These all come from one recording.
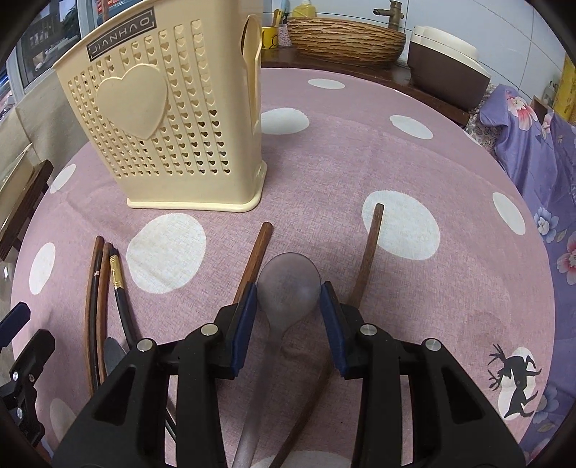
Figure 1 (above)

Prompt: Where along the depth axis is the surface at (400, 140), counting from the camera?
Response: Around 23.3 centimetres.

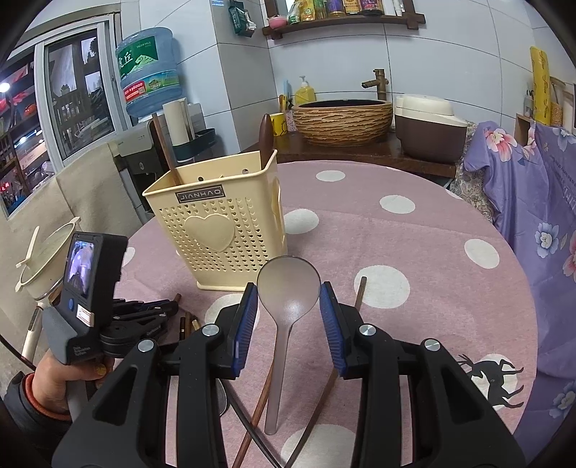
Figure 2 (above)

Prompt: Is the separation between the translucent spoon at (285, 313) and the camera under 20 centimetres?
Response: Yes.

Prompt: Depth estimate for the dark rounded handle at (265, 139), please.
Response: Around 21.2 centimetres.

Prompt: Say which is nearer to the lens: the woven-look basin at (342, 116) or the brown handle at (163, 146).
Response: The brown handle.

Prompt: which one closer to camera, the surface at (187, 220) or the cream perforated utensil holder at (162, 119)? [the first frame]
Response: The cream perforated utensil holder at (162, 119).

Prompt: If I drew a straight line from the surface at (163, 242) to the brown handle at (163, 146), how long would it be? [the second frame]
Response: Around 23.0 centimetres.

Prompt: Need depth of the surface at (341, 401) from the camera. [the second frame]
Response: Around 15.1 centimetres.

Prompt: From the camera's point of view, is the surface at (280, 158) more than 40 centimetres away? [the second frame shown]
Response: Yes.

